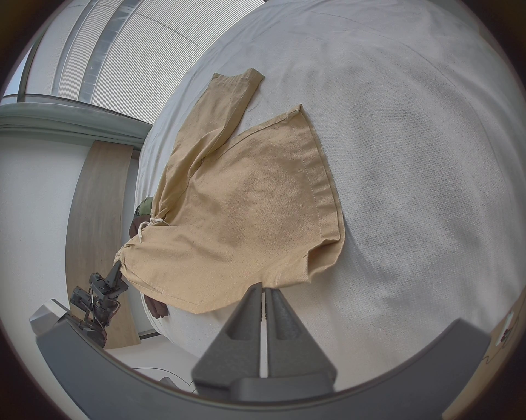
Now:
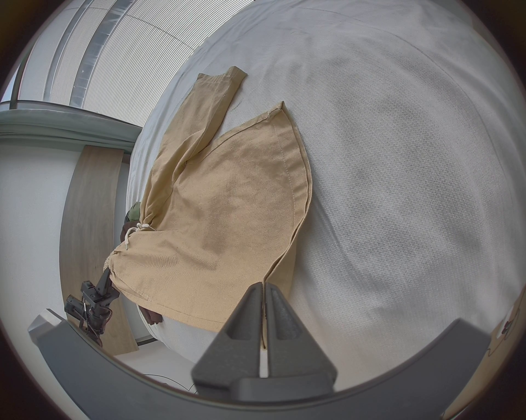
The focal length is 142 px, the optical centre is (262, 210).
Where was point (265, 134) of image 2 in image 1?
[283, 134]
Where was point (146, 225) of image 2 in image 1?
[160, 219]
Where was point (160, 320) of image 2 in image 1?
[166, 313]
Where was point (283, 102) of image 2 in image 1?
[301, 105]
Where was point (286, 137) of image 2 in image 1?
[305, 137]
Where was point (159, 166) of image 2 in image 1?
[174, 162]
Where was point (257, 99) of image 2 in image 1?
[275, 101]
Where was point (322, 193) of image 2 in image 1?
[337, 191]
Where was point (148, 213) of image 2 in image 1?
[162, 208]
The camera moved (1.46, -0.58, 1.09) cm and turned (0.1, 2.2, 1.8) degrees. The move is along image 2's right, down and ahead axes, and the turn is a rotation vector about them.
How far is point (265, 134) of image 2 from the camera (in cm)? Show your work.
Match in image 1: (283, 134)
Lens distortion: too large to triangulate
Depth by eye ≈ 15.1 cm
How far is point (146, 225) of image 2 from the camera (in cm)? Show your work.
Match in image 1: (160, 219)
Lens distortion: too large to triangulate
Depth by eye ≈ 29.3 cm
